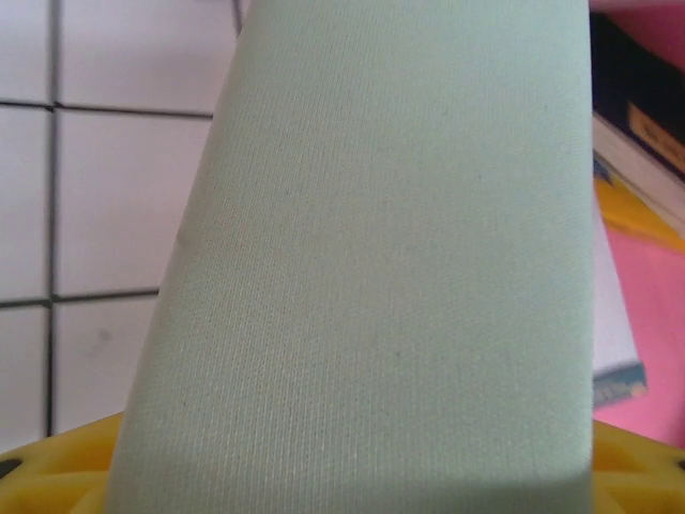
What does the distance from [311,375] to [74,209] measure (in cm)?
18.9

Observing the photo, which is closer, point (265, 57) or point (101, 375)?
point (265, 57)

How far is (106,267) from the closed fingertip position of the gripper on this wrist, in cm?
15.1

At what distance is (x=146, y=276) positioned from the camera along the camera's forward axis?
0.651ft

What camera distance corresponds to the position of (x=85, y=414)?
172 mm

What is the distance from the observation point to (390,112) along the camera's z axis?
0.229 ft

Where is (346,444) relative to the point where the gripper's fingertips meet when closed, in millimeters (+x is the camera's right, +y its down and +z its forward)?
(-1, -10, -39)

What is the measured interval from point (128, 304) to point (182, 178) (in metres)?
0.07

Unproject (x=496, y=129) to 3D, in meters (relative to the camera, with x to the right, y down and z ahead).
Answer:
(0.026, -0.022, 0.070)

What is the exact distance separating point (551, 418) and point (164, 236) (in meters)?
0.19

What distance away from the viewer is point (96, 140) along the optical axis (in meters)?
0.21

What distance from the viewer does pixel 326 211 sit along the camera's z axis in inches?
2.51

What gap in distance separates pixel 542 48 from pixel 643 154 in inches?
9.03

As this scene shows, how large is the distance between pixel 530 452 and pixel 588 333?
20mm

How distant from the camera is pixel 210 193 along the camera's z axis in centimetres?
6.6

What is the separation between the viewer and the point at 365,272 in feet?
0.20

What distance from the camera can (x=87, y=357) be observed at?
17.9 centimetres

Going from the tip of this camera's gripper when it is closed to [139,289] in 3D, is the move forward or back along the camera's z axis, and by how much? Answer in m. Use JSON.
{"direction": "forward", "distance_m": 0.102}

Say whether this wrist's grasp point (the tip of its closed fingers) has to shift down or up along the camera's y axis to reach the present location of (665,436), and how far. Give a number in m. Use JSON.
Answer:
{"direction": "down", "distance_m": 0.073}

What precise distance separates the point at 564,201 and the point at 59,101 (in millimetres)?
239

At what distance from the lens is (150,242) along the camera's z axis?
20.4 cm

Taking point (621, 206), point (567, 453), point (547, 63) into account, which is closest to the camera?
point (567, 453)

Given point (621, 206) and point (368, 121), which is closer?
point (368, 121)

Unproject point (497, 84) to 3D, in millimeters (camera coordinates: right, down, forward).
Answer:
(27, -31, 74)

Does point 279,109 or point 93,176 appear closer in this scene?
point 279,109

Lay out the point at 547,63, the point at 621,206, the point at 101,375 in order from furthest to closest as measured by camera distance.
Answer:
1. the point at 621,206
2. the point at 101,375
3. the point at 547,63

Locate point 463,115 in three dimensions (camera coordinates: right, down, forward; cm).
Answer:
(2.1, -2.4, 7.1)
